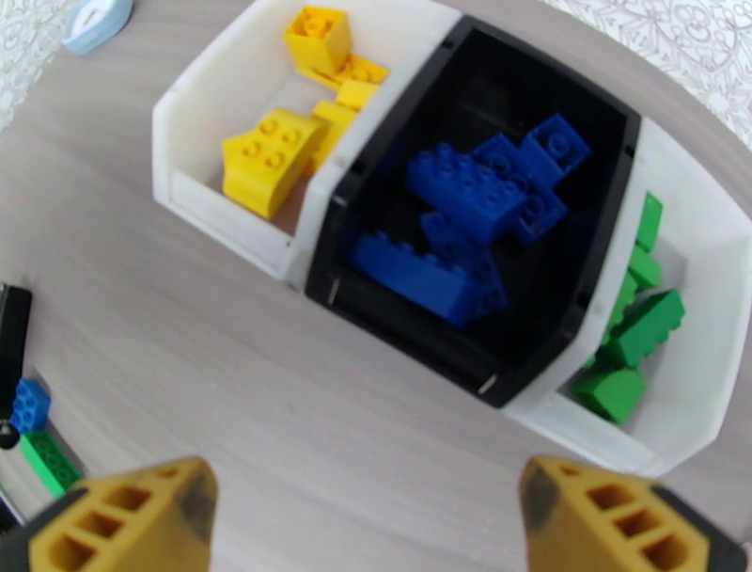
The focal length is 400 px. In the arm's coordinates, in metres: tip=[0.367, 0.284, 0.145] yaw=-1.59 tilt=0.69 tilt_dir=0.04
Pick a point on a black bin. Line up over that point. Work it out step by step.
Black bin: pixel (376, 311)
Spot straight below the gripper: (390, 421)
Offset right in the image ~ -0.005 m
Offset up in the image ~ 0.059 m
Image right, in the arm's axes = (cos(yaw), sin(yaw)) = (cos(-1.59), sin(-1.59)) = (-0.019, -1.000)
Image up, in the arm's axes = (-sin(yaw), cos(yaw)) = (1.000, -0.019)
Move = offset right * image right + offset up * image up = -0.005 * (-0.019, -1.000) + 0.059 * (1.000, -0.019) = (0.059, 0.004) m
New position = tip + move = (0.367, 0.284) + (0.059, 0.004) = (0.426, 0.288) m
Distance to move = sqrt(0.059**2 + 0.004**2) = 0.059 m
Lined up to begin with (within 0.02 m)? 0.059 >= 0.02, so no
